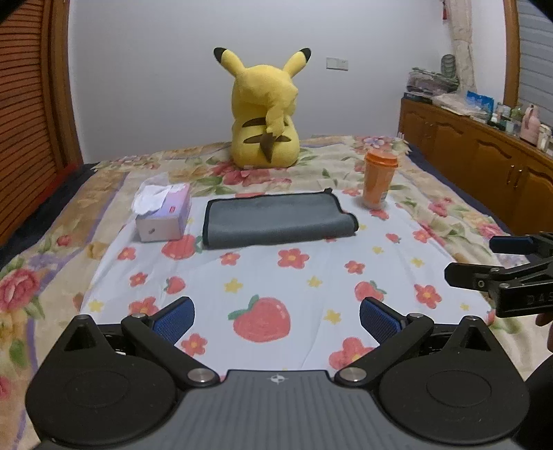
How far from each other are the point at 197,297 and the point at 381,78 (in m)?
2.037

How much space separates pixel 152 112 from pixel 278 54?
95.9 centimetres

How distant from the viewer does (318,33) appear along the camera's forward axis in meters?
1.351

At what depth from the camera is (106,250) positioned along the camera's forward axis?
1.410 feet

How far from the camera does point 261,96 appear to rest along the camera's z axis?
690 mm

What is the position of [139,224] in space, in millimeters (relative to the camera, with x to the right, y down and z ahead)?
(-269, -30, 442)

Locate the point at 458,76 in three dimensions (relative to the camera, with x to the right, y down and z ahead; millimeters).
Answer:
(1348, -1228, 1287)

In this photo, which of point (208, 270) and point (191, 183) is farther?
point (191, 183)

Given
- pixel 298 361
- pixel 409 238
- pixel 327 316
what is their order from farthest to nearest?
pixel 409 238, pixel 327 316, pixel 298 361

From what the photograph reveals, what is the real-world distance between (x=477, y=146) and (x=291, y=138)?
1164 millimetres

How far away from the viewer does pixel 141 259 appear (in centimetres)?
42.4

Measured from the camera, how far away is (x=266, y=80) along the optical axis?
2.194ft

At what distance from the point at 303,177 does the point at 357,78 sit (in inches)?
55.24

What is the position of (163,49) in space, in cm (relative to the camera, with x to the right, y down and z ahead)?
(-77.1, -126.3, 122.9)

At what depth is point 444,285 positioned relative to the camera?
1.250 feet

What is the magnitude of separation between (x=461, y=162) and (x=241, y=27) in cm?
166.6

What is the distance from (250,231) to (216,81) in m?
1.487

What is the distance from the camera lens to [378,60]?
150.4cm

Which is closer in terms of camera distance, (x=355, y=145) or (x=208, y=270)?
(x=208, y=270)

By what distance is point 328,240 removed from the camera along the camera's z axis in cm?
48.9

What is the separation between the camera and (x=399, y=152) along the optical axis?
104.3cm

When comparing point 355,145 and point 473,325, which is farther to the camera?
point 355,145

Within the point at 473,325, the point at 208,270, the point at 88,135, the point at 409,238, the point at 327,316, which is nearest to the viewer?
the point at 473,325
